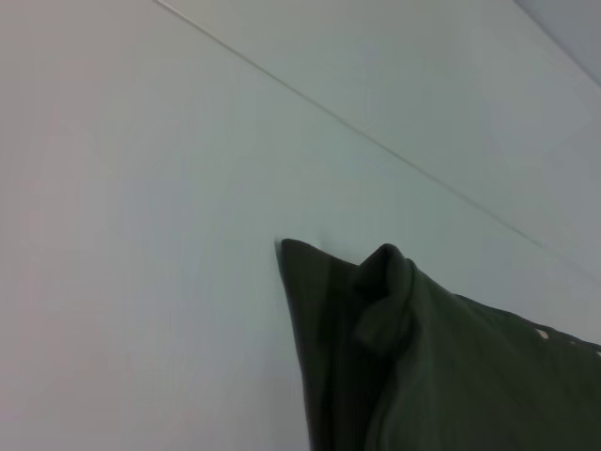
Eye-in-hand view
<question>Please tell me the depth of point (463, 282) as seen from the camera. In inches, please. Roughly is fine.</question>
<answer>Approximately 15 in.</answer>
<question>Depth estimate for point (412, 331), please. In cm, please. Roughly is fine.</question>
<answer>Point (412, 331) sits about 27 cm away.</answer>
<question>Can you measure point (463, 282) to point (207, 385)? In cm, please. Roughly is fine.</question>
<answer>Around 22 cm.</answer>
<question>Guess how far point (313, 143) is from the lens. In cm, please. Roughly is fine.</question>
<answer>Looks like 34 cm.</answer>
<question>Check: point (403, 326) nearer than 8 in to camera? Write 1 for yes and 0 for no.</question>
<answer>0</answer>
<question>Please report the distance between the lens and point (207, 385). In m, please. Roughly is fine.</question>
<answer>That's 0.21 m.</answer>
